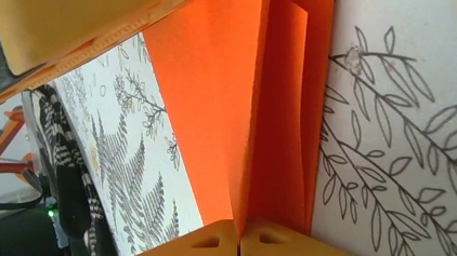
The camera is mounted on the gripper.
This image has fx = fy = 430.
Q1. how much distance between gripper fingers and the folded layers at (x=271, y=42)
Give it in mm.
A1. 45

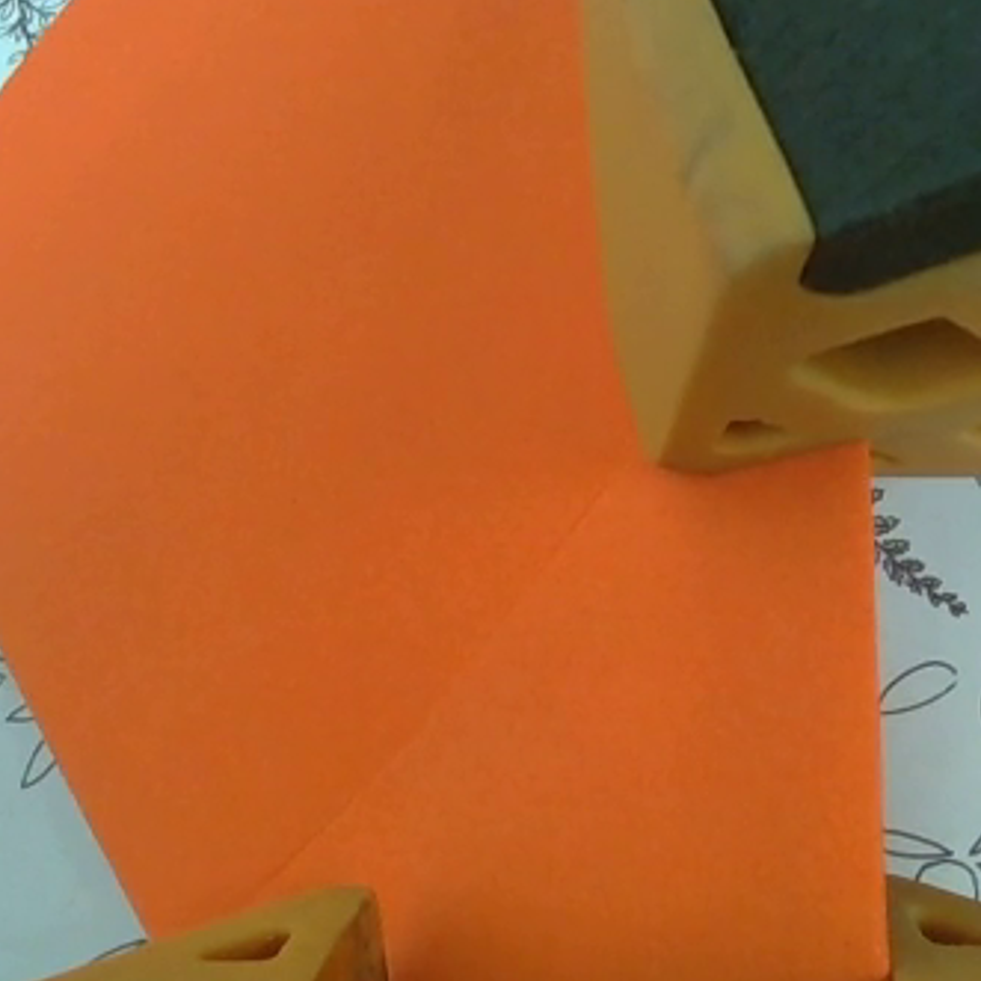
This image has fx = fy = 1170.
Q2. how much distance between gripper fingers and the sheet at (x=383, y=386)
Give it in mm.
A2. 54

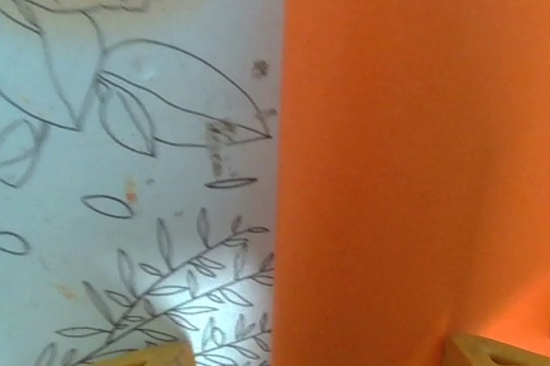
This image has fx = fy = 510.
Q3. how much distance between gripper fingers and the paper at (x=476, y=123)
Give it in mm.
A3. 52

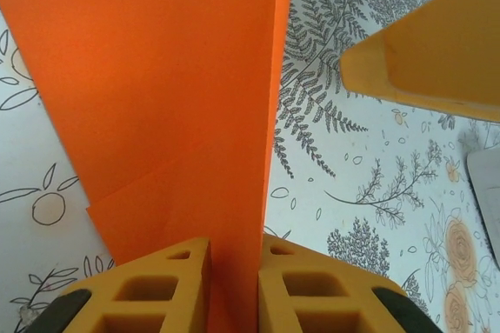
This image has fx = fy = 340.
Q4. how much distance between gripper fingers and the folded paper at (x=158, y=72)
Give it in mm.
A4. 60

